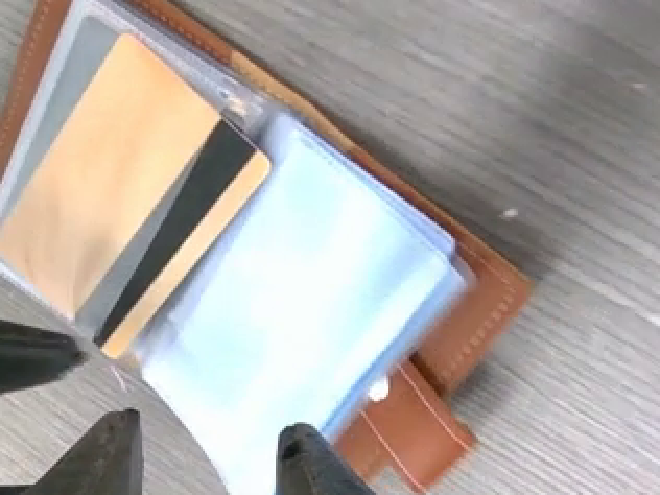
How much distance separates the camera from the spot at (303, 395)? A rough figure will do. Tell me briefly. Close to 24 centimetres.
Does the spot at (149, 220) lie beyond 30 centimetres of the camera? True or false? False.
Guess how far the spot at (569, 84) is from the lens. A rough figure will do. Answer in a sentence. I'd say 22 centimetres.
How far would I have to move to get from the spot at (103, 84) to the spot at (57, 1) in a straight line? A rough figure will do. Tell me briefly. Straight line: 3 centimetres.
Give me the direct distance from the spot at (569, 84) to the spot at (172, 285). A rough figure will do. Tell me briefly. roughly 12 centimetres
